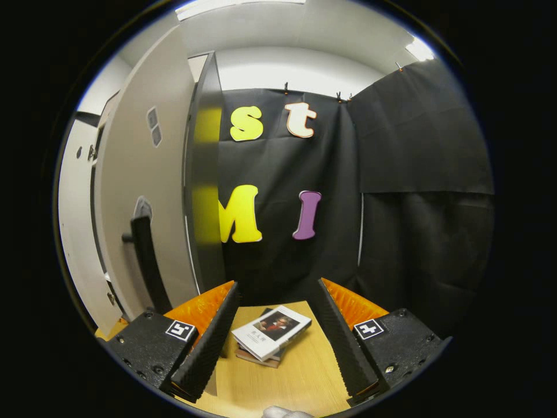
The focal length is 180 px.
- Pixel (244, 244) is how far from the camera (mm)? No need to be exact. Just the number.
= 877
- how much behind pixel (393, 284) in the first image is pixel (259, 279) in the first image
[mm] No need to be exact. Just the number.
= 243
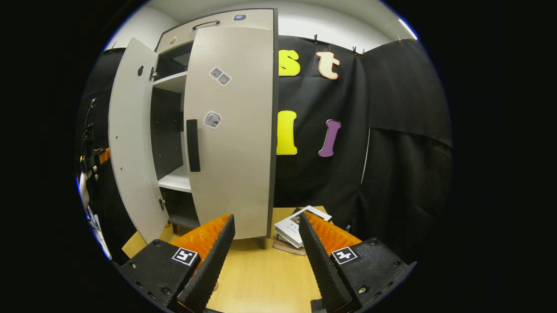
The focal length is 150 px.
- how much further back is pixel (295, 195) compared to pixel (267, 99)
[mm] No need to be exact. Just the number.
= 690
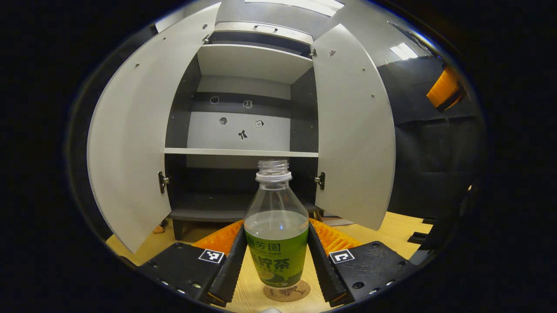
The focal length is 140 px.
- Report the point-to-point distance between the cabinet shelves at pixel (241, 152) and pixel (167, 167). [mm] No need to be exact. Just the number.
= 220
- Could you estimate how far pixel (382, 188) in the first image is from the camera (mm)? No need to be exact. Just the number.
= 779
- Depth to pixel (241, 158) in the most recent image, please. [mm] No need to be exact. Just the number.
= 582
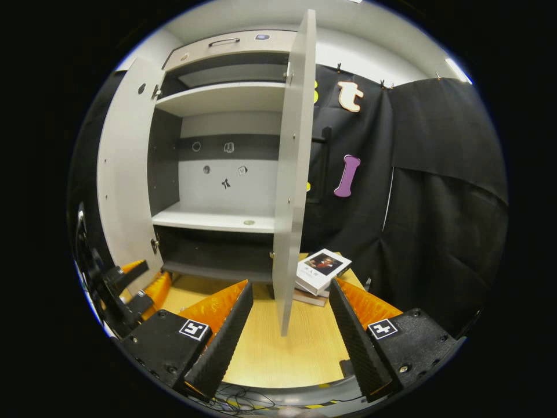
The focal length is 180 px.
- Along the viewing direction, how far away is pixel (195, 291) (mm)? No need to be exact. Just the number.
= 547
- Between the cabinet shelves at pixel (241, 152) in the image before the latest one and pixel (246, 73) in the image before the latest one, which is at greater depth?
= pixel (246, 73) in the image before the latest one
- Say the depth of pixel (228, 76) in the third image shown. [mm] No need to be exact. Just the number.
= 527
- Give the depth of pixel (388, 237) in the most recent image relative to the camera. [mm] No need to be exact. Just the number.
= 1009
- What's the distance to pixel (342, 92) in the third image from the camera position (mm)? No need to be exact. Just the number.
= 307
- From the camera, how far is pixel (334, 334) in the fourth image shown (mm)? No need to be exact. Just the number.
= 383
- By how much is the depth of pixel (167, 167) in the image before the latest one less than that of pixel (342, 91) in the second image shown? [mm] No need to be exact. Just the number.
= 652
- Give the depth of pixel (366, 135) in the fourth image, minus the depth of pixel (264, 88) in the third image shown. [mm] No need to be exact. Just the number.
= 319
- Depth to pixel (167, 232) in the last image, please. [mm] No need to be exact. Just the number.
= 547
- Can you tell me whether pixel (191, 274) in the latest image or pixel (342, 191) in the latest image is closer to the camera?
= pixel (191, 274) in the latest image
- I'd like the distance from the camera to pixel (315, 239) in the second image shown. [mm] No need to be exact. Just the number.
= 94
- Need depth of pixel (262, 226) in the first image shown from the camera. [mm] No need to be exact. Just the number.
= 889
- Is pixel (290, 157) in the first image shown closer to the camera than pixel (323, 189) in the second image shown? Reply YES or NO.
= YES
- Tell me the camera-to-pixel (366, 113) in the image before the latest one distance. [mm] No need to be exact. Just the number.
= 249
